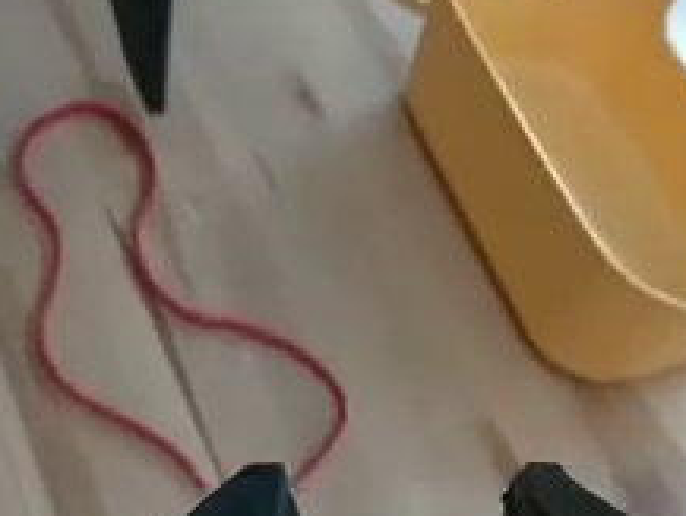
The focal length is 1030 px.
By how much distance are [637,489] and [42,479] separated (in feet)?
0.571

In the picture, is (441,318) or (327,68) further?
(327,68)

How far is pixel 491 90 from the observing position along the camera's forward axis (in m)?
0.310

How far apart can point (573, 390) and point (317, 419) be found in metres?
0.086

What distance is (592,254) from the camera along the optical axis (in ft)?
0.922

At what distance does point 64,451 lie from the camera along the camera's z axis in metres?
0.263

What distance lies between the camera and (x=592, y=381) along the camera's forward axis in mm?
329

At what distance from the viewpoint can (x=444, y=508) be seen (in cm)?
28.6

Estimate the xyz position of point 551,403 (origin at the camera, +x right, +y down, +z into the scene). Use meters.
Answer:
(0.064, 0.045, 0.318)

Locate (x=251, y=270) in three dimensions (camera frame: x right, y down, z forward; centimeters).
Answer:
(-2.8, 0.4, 31.5)

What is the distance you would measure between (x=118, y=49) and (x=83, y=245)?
8.3cm

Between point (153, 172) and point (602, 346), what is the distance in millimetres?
147

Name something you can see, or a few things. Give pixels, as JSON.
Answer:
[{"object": "band", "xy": [165, 299]}]

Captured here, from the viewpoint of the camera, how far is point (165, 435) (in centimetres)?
27.4

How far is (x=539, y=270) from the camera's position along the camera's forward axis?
0.309m

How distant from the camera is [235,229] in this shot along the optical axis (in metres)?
0.322

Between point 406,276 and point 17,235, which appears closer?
point 17,235

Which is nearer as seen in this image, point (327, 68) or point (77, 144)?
point (77, 144)
